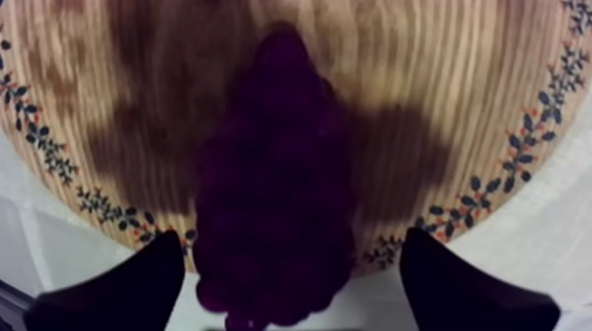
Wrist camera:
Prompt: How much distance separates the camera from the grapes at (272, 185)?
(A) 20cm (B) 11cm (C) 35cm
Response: B

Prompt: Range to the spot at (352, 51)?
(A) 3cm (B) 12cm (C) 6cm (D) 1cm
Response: B

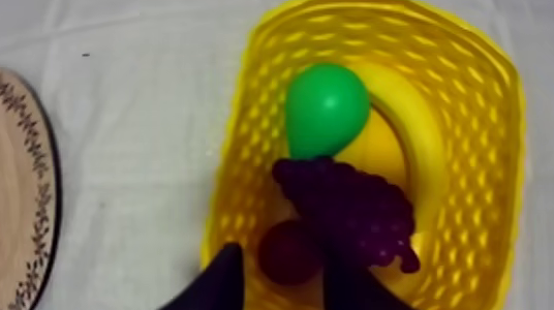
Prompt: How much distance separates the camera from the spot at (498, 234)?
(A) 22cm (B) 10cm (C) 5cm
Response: A

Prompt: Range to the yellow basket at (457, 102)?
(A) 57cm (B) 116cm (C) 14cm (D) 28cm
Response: D

